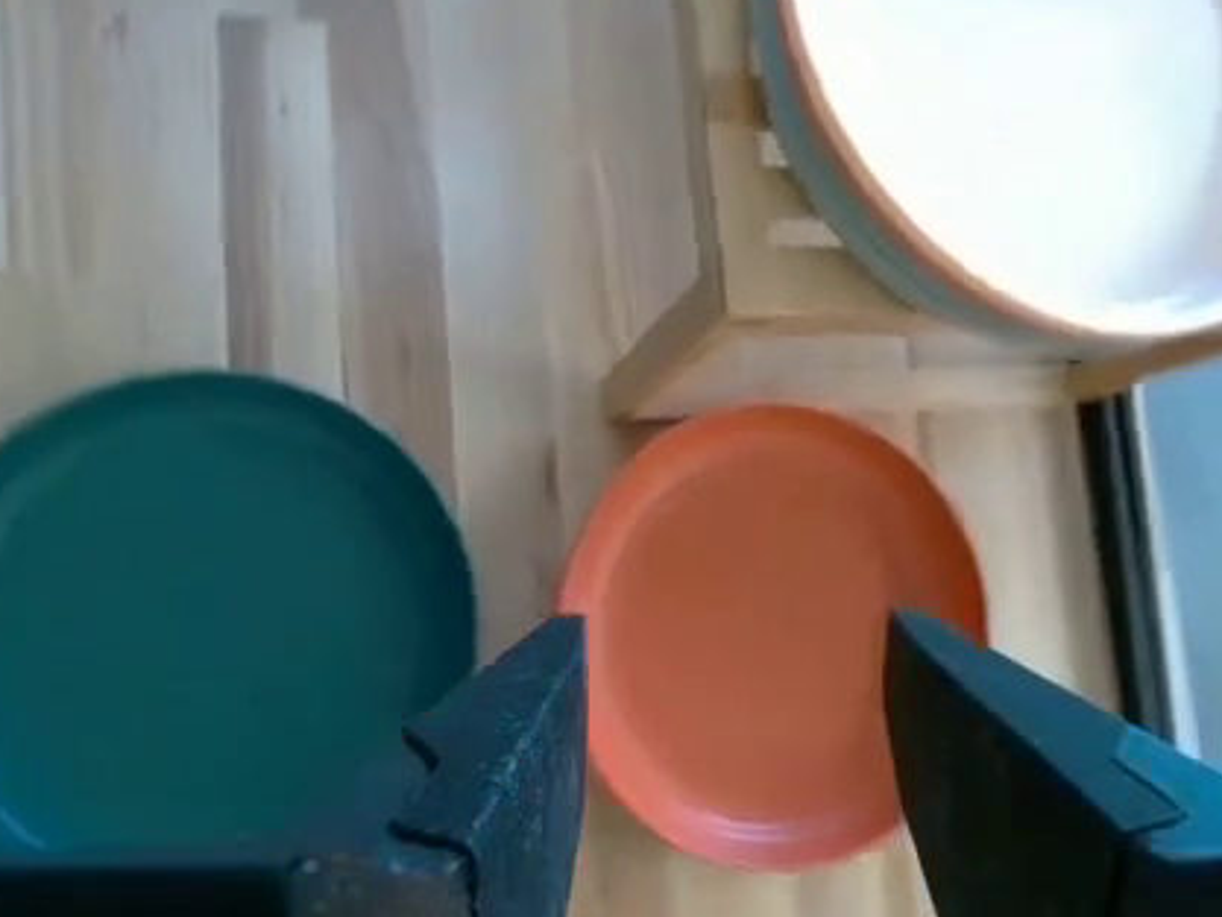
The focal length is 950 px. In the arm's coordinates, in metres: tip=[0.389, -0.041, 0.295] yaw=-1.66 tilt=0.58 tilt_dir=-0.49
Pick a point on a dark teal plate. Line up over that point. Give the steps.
Dark teal plate: at (183, 622)
Where the gripper would land: (499, 652)
Gap right in the picture ≈ -0.121 m
Gap up in the picture ≈ 0.010 m
Picture right, in the arm's axes = (cos(yaw), sin(yaw)) = (cos(-1.66), sin(-1.66)) = (-0.089, -0.996)
Picture up, in the arm's axes = (-sin(yaw), cos(yaw)) = (0.996, -0.089)
Move = gap right × picture right + gap up × picture up = -0.121 × (-0.089, -0.996) + 0.010 × (0.996, -0.089) = (0.021, 0.120) m
Target = tip + move = (0.389, -0.041) + (0.021, 0.120) = (0.410, 0.079) m
Length of the move = √(0.021² + 0.120²) = 0.122 m
Already lined up (within 0.02 m)? 0.122 ≥ 0.02, so no
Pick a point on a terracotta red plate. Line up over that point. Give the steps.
Terracotta red plate: at (775, 531)
Where the gripper would land: (499, 652)
Gap right in the picture ≈ 0.121 m
Gap up in the picture ≈ 0.054 m
Picture right, in the arm's axes = (cos(yaw), sin(yaw)) = (cos(-1.66), sin(-1.66)) = (-0.089, -0.996)
Picture up, in the arm's axes = (-sin(yaw), cos(yaw)) = (0.996, -0.089)
Move = gap right × picture right + gap up × picture up = 0.121 × (-0.089, -0.996) + 0.054 × (0.996, -0.089) = (0.043, -0.125) m
Target = tip + move = (0.389, -0.041) + (0.043, -0.125) = (0.432, -0.166) m
Length of the move = √(0.043² + (-0.125)²) = 0.132 m
Already lined up (within 0.02 m)? 0.132 ≥ 0.02, so no
